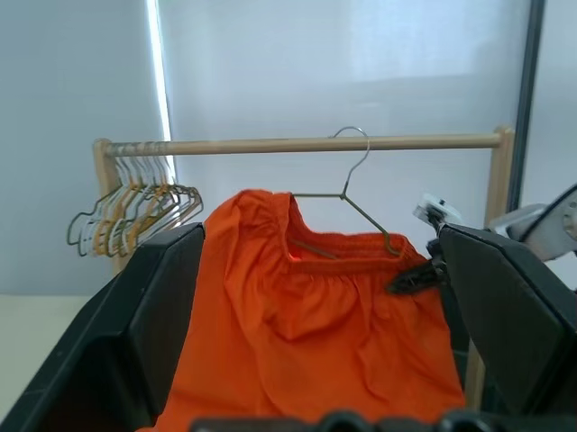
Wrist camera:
Estimate how far point (270, 261) lies from point (531, 403) in the physical scene. Use cm. A rough figure will do.
Approx. 37 cm.
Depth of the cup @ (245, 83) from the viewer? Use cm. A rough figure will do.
I can't find the cup in this picture.
What's the distance between point (172, 24) and the wooden rail @ (297, 144)? Use cm. A rough figure will do.
Approx. 69 cm.
